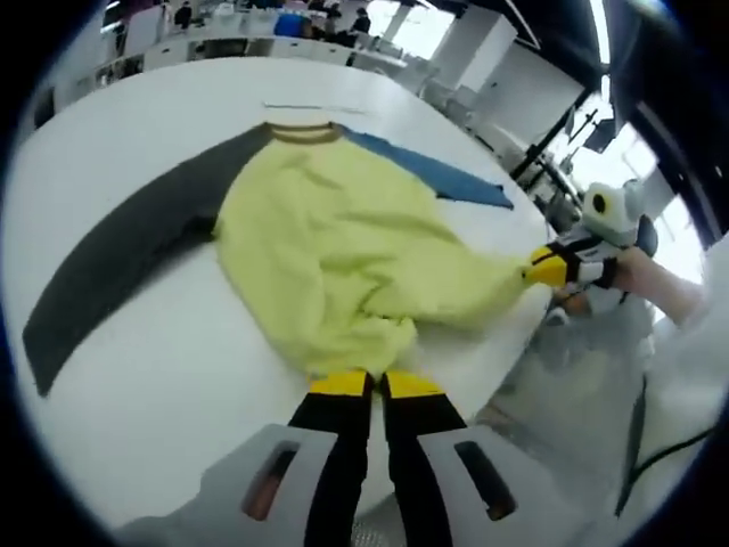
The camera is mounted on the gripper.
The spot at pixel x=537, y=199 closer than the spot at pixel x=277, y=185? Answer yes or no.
No
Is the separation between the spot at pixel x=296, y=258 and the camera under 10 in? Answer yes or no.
Yes
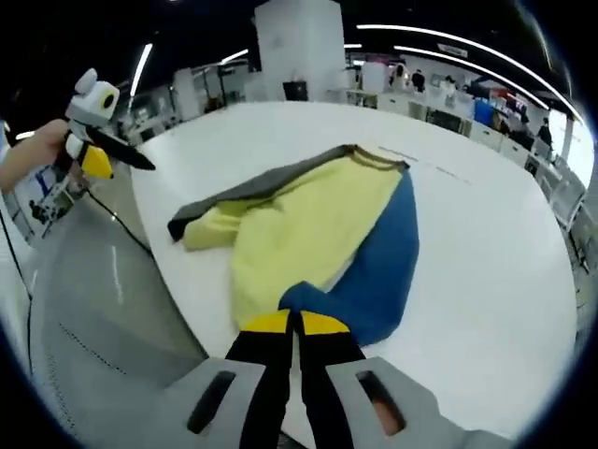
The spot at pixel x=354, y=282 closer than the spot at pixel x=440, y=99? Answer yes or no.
Yes
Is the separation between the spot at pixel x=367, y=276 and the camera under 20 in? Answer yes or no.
Yes
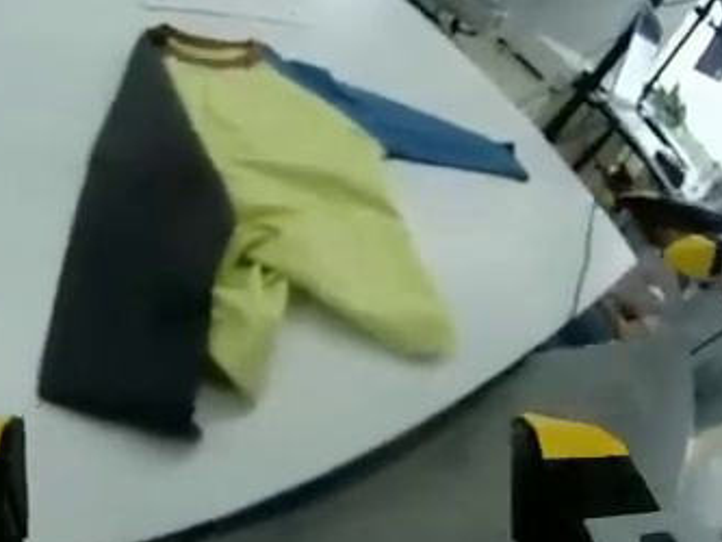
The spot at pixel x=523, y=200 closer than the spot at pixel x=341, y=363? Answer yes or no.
No
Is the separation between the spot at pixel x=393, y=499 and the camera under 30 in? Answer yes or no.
Yes
